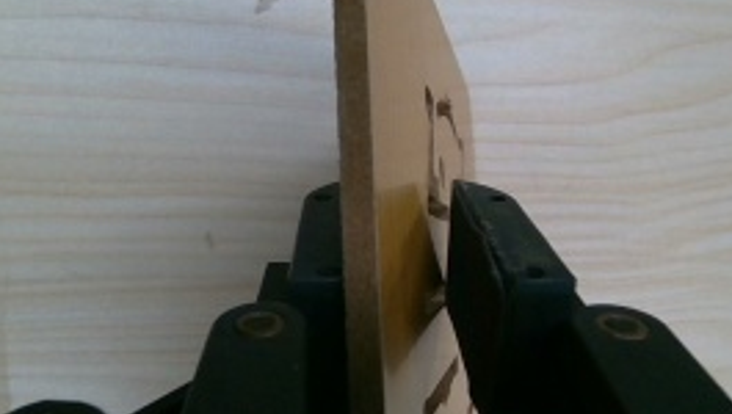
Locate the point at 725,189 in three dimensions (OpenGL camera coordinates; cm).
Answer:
(13.7, 0.7, -23.1)

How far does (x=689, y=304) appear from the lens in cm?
22.2

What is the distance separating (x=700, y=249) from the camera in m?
0.225

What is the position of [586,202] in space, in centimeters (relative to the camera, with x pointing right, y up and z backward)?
(7.9, 0.2, -21.5)

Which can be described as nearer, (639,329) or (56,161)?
(639,329)

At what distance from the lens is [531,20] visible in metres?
0.216

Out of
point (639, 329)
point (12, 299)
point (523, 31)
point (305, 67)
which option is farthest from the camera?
point (523, 31)

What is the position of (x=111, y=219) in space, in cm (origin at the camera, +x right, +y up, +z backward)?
(-7.5, -0.4, -17.5)

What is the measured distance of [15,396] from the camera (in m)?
0.165

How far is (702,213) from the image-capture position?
0.745 feet

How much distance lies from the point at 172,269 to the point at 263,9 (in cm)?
8.7

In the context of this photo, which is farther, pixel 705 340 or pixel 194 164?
pixel 705 340

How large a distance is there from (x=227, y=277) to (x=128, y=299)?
0.029 meters

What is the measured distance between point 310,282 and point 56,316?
123 mm

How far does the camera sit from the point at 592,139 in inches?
8.58

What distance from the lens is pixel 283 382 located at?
0.206 feet

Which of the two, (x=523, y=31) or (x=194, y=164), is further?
(x=523, y=31)

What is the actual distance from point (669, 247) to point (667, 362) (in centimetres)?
17.4

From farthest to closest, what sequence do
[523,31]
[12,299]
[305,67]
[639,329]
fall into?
[523,31] → [305,67] → [12,299] → [639,329]

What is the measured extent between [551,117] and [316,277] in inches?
6.23

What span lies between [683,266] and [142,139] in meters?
0.194

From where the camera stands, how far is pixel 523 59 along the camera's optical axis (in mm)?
214

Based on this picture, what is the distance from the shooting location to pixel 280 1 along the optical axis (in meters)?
0.194
